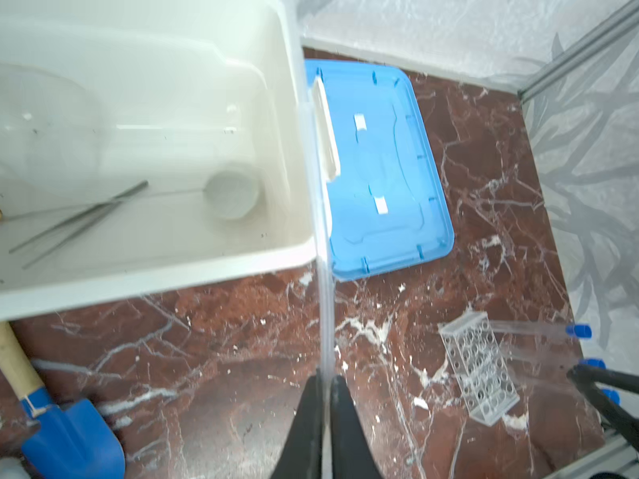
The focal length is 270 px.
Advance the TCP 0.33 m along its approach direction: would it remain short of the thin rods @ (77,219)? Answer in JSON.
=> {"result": false}
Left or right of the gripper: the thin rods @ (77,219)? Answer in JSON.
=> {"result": "left"}
